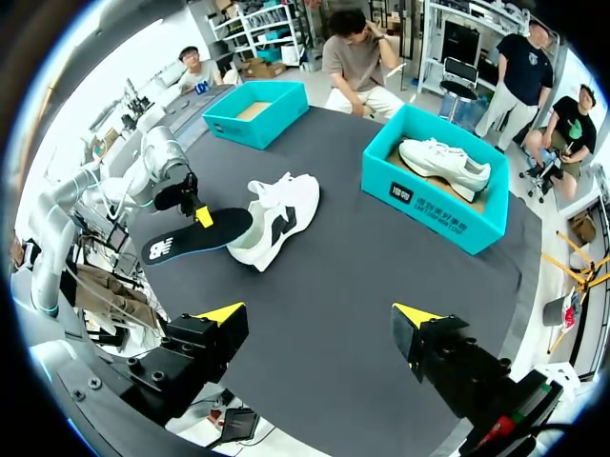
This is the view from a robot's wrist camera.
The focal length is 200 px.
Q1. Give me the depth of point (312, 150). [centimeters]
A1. ~62.9 cm

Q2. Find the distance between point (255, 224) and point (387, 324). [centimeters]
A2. ~38.4 cm

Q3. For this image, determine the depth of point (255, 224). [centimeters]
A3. ~46.6 cm

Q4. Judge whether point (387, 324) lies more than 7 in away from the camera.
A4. yep

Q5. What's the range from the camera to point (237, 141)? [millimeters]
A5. ~708 mm

